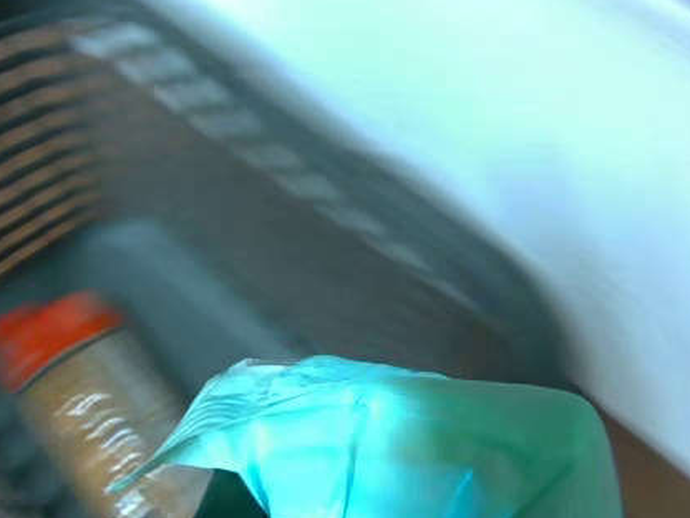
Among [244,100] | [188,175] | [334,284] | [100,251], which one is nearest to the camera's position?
[244,100]

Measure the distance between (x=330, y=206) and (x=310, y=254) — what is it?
0.056 meters

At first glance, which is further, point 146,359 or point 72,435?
point 146,359

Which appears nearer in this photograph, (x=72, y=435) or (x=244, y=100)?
(x=244, y=100)

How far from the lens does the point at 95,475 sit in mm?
405

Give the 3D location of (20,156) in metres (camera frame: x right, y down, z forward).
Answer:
(-0.242, -0.076, 0.408)

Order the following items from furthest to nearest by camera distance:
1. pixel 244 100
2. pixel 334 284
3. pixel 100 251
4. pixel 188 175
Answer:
pixel 100 251
pixel 188 175
pixel 334 284
pixel 244 100

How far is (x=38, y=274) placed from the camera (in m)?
0.476

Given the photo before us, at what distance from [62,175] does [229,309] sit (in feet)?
0.596

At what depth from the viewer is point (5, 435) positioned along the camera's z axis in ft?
1.381

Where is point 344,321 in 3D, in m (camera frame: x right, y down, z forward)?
(0.000, 0.049, 0.424)

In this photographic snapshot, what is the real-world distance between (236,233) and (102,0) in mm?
189

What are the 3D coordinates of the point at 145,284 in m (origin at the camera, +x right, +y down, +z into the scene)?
(-0.189, 0.024, 0.515)

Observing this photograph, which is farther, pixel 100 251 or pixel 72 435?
pixel 100 251

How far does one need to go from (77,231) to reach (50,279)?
4.8cm

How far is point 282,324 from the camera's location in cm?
48.1

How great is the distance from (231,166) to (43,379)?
228 mm

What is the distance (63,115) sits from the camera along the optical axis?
41.3 cm

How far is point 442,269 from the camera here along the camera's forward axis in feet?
1.106

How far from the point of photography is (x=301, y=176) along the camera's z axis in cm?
36.8

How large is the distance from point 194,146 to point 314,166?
0.115 m

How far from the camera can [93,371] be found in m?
0.439

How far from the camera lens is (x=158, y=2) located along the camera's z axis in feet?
1.207
